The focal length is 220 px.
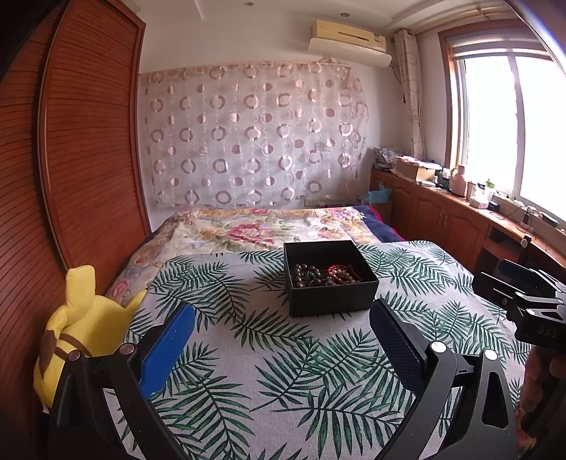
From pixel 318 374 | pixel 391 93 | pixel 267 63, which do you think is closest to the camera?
pixel 318 374

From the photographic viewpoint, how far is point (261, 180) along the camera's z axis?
7.001ft

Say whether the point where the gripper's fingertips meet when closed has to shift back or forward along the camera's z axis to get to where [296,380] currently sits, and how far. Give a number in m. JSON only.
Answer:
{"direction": "forward", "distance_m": 0.084}

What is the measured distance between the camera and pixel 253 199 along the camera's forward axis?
2.201 meters

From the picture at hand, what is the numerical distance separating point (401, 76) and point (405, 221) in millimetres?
1612

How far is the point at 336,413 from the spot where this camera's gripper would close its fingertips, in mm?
164

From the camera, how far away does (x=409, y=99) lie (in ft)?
5.234

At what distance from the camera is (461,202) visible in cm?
111.9

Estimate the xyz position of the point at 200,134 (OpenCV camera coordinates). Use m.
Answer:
(-0.796, -1.036, 1.826)

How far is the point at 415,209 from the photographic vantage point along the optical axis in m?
1.593

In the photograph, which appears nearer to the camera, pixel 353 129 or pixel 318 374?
pixel 318 374

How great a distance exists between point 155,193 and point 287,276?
221.0 cm

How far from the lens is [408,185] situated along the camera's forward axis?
5.379 ft

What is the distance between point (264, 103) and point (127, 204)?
1.540 metres

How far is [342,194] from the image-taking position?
2.269 meters

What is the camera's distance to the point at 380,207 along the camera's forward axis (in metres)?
1.870

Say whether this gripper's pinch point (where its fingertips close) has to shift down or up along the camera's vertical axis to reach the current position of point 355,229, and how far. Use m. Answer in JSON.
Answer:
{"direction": "up", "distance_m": 0.109}

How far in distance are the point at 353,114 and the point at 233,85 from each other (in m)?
1.243

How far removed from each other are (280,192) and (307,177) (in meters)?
0.323

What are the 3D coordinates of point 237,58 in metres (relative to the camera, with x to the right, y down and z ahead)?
(-0.444, -1.781, 1.528)

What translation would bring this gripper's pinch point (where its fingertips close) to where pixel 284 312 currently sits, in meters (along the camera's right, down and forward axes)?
(0.003, 0.073, 0.187)

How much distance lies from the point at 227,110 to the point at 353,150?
1340 millimetres

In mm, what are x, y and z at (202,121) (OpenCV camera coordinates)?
(-778, -1154, 1772)

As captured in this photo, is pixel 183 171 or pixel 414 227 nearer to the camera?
pixel 414 227

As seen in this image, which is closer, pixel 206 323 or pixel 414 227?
pixel 206 323

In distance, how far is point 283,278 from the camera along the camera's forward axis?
39.5 cm

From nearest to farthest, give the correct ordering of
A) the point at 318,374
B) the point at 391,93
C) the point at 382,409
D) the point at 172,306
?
the point at 382,409, the point at 318,374, the point at 172,306, the point at 391,93
